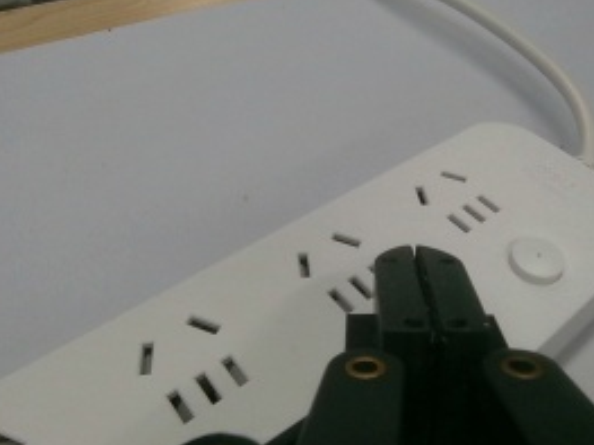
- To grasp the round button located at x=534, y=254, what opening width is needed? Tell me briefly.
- In reality, the round button located at x=534, y=254 is 1.5 centimetres wide.
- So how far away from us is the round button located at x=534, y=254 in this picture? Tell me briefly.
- Measured from the camera, the round button located at x=534, y=254 is 12.8 centimetres away.
